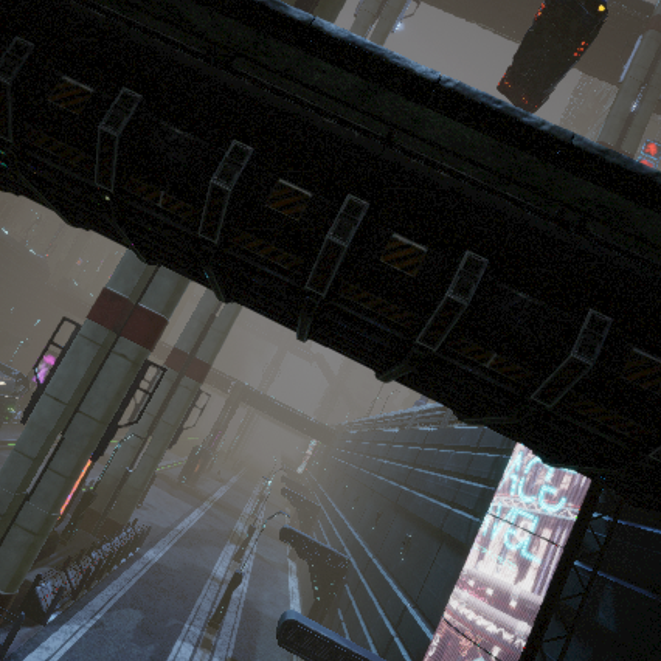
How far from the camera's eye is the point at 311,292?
5530 mm

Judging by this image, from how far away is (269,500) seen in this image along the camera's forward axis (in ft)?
218

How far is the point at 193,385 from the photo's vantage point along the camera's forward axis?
24.9 metres

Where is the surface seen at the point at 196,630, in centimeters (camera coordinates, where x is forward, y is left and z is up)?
(1930, 558, -1241)

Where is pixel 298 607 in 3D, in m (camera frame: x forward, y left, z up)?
(28.97, 2.02, -16.79)

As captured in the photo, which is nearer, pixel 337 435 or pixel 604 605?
pixel 604 605

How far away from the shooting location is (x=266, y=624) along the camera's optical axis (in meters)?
23.8

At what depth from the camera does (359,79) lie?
505cm

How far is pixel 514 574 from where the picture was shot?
10613 millimetres

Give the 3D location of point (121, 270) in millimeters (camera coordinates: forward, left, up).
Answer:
(14917, 6514, 1809)

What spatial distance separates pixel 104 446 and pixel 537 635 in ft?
38.8

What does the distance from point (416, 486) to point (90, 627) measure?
12.8 m

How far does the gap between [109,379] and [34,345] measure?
184 feet

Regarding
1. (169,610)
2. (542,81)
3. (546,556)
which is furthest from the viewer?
(169,610)

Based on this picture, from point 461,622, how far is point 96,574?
46.8 feet

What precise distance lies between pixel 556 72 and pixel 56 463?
1933 cm

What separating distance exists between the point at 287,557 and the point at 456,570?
29.8m

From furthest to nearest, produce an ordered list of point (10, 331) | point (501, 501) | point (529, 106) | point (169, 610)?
point (10, 331), point (169, 610), point (529, 106), point (501, 501)

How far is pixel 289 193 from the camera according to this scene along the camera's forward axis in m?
5.32

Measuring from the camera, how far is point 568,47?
1599cm

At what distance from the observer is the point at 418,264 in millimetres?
5289

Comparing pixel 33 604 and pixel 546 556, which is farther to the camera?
pixel 33 604
